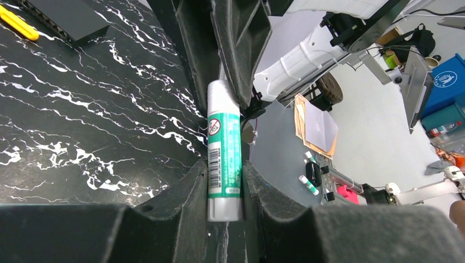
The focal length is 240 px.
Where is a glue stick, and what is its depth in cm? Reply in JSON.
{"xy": [225, 161], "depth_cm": 12.9}
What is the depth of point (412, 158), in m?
2.067
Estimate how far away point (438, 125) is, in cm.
206.7
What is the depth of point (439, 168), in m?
1.901
